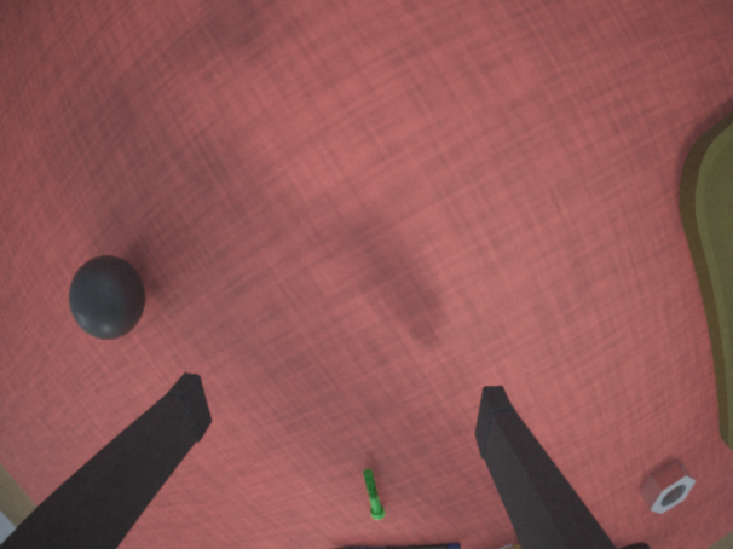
tool-frame move to the nut at (664, 484): Right 8.8in, down 4.6in, forward 1.1in.
the ball at (107, 298) lateral offset from jaws: Left 4.3in.
the bolt at (374, 496) left or right of hand: Right.
the ball at (107, 298) distance along gripper axis: 0.6in.
